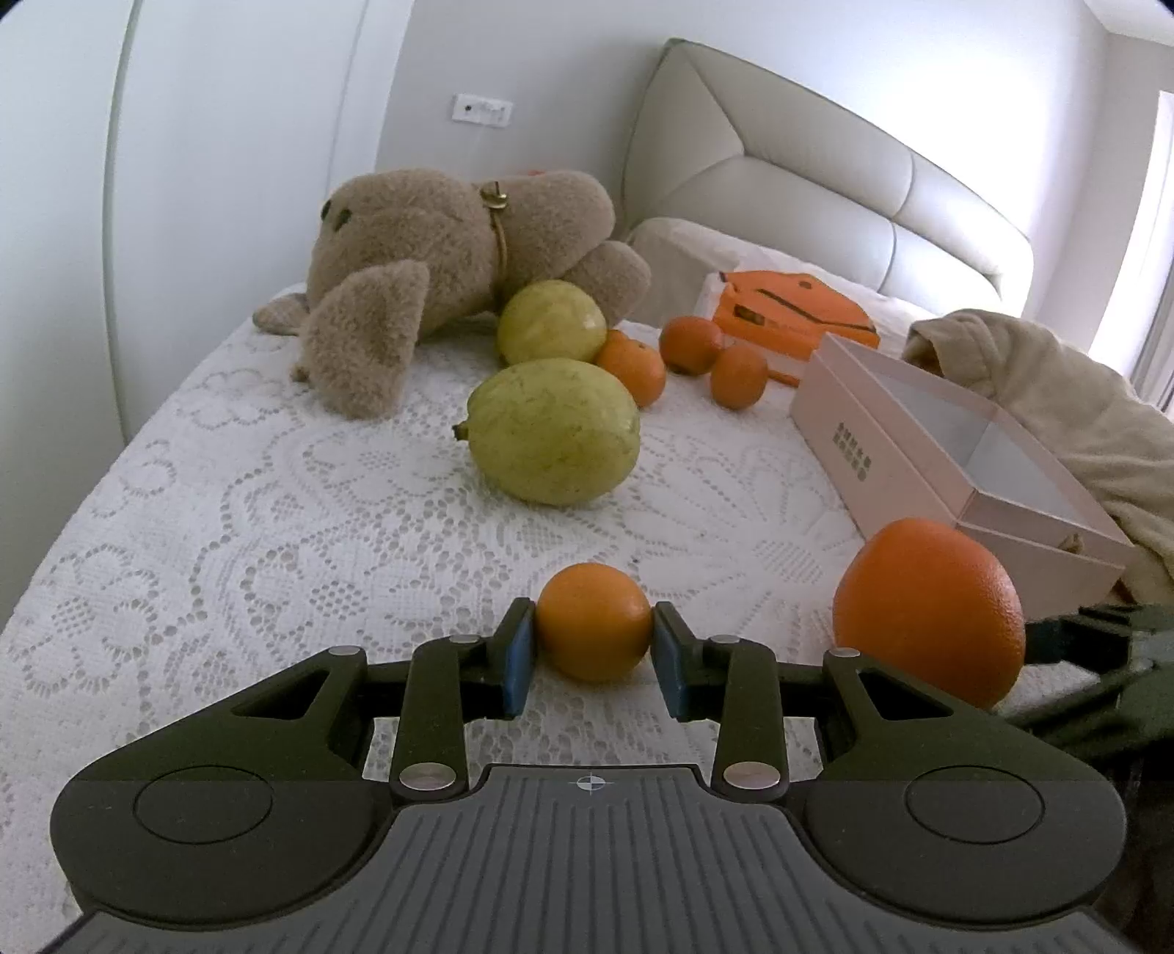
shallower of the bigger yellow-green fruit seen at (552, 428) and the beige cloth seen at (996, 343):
bigger yellow-green fruit
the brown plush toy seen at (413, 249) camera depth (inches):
10
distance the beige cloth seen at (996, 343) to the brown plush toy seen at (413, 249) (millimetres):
493
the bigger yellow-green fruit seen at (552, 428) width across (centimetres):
6
